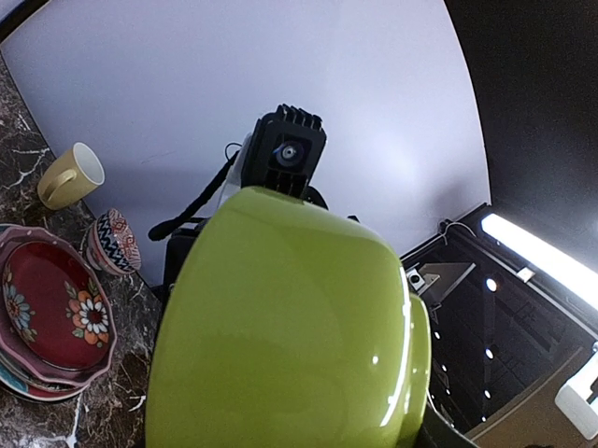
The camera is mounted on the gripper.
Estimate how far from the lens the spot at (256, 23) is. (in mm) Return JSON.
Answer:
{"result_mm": 556}
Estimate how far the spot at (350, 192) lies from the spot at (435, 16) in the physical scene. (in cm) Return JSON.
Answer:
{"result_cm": 50.1}
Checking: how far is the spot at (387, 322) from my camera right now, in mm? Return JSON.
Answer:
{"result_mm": 69}
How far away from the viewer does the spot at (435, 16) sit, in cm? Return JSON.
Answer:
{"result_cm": 61.2}
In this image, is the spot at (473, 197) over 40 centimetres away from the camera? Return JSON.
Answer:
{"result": true}
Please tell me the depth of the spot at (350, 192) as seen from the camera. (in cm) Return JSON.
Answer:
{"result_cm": 74.6}
